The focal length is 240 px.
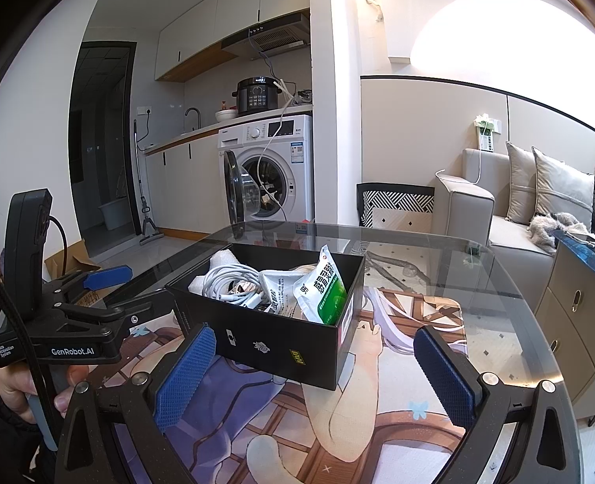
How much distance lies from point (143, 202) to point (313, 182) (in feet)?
5.819

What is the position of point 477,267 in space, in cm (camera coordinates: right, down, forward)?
(35.5, 4.3, 37.9)

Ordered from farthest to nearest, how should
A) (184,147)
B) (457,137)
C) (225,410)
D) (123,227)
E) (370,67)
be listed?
1. (123,227)
2. (184,147)
3. (370,67)
4. (457,137)
5. (225,410)

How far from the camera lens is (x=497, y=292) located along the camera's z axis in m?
0.276

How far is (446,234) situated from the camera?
31.35 inches

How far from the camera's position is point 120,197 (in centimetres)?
262.6

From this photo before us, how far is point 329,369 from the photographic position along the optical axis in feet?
0.545

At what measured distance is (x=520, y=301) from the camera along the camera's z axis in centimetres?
24.0

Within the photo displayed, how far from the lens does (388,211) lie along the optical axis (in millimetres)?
1600

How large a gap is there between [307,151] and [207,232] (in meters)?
1.118

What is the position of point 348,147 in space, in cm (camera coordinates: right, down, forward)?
(28.3, -54.3, 128.4)

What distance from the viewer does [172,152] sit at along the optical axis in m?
1.760

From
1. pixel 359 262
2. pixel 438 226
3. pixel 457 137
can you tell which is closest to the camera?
pixel 359 262

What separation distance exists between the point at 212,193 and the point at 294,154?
808 mm

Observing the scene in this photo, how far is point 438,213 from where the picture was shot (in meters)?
1.069

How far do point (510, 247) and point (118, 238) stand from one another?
10.231 ft

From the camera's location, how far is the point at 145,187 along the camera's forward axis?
2027mm

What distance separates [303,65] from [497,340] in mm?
2032

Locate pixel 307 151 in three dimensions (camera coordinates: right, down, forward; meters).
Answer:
(0.048, -0.463, 1.180)

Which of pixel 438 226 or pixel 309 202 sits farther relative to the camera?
pixel 309 202

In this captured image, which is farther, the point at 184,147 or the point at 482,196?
the point at 184,147

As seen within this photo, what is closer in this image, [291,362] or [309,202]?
[291,362]

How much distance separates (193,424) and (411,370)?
0.655ft
